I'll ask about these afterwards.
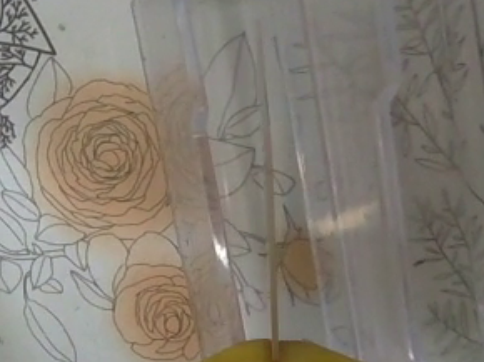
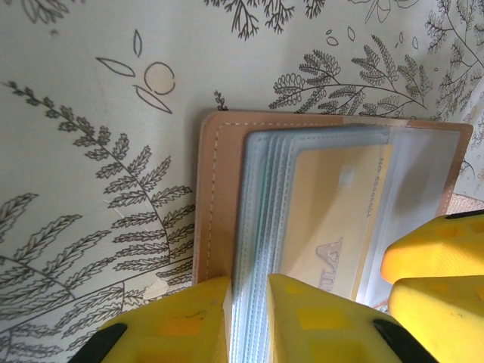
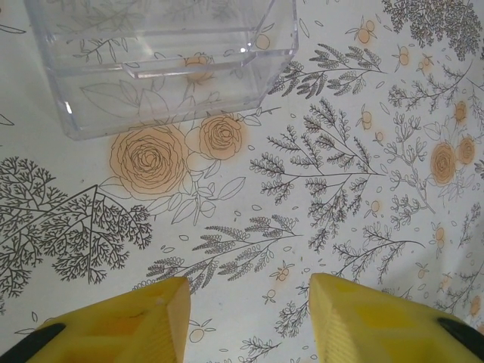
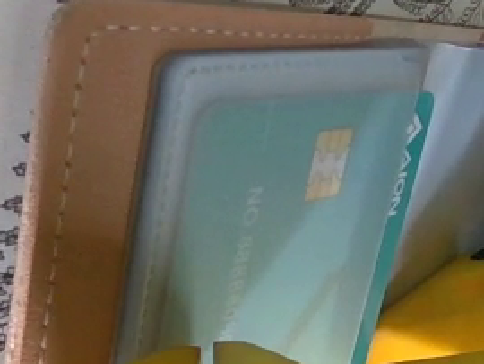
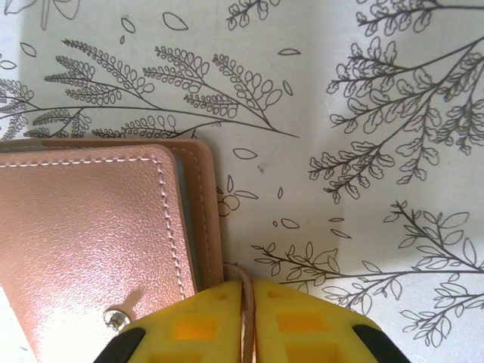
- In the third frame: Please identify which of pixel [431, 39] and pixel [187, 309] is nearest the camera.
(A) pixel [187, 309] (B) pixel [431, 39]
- (A)
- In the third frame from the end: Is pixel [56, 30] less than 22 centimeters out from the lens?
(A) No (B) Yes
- (B)
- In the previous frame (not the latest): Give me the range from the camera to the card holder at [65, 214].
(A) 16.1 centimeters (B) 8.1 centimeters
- (B)
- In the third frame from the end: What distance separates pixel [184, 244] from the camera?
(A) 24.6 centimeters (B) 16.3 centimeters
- (B)
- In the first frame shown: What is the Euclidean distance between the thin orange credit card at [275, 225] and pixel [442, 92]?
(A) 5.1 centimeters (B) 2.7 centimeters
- (A)
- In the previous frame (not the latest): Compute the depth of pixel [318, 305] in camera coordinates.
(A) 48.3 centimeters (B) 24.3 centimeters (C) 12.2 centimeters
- (C)
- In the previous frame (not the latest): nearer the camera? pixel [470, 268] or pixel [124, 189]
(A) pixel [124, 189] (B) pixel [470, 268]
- (A)
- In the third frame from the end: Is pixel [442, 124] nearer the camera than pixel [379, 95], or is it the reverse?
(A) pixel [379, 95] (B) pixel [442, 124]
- (A)
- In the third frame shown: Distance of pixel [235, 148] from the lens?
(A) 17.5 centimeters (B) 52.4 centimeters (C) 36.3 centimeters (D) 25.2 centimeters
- (A)
